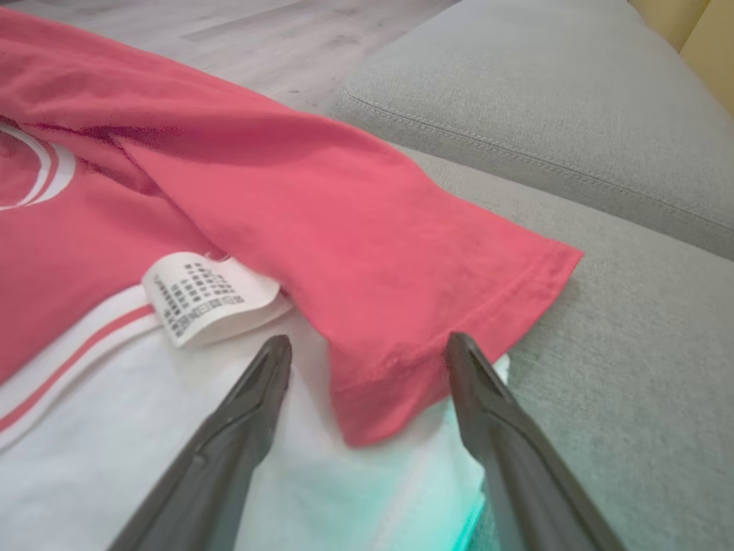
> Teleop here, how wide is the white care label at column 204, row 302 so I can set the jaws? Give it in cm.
My estimate is 2.9 centimetres.
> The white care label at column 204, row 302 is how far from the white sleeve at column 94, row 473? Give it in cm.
Roughly 4.9 centimetres.
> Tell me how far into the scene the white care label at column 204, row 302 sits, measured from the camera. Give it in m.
The depth is 0.099 metres.
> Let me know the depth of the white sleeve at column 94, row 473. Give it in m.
0.092 metres, roughly.
